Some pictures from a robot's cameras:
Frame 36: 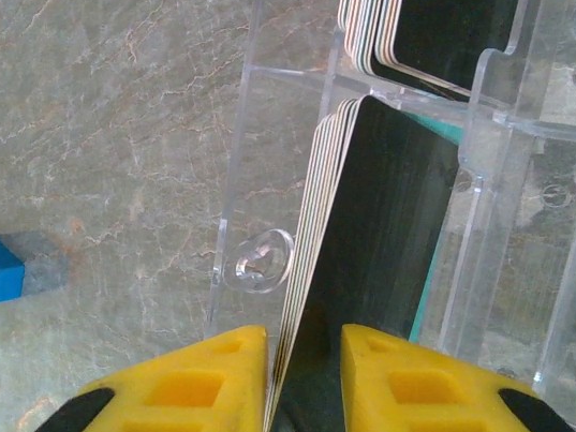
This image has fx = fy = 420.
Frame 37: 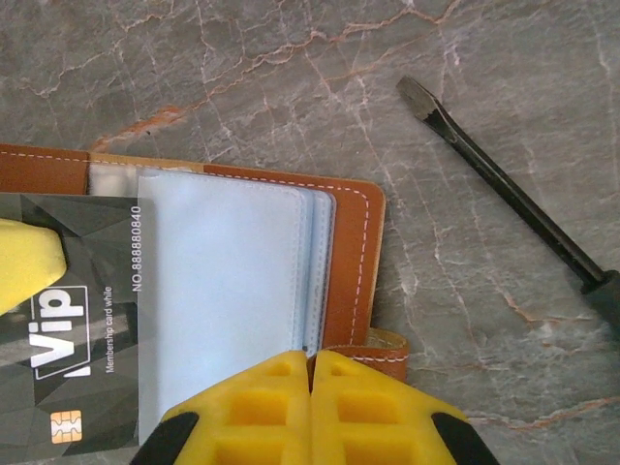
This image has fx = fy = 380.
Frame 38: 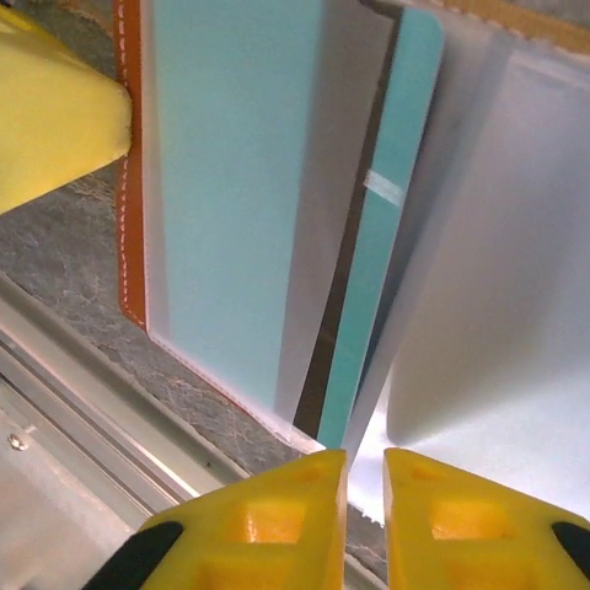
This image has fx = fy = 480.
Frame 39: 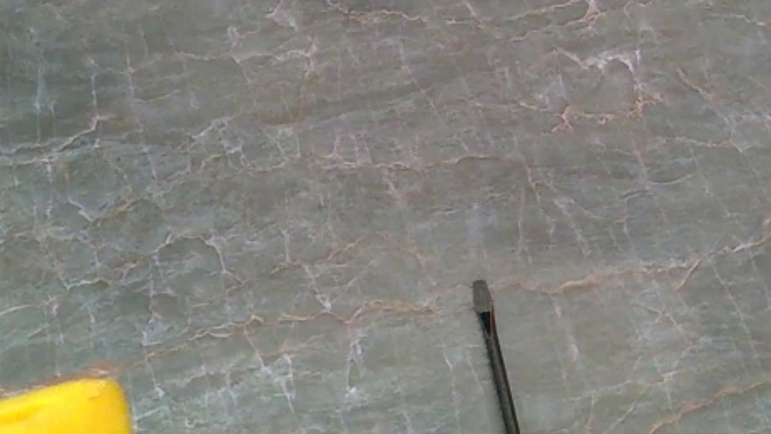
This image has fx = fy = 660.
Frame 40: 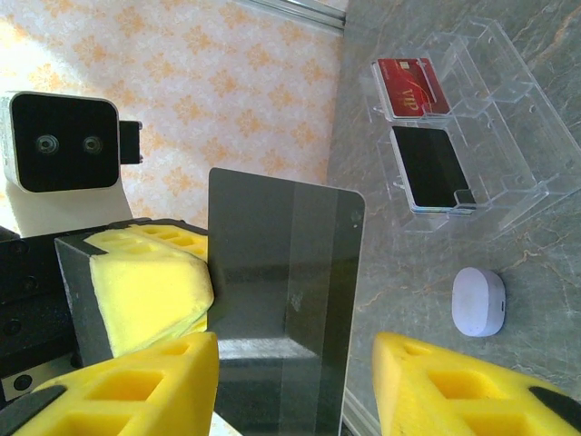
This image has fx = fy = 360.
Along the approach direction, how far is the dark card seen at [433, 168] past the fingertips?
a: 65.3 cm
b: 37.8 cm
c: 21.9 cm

c

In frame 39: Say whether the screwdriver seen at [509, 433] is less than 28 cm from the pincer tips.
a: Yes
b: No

a

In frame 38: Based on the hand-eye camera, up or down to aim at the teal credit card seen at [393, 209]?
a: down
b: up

b

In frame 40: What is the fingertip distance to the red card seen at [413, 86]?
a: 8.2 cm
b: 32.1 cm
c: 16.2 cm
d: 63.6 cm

b

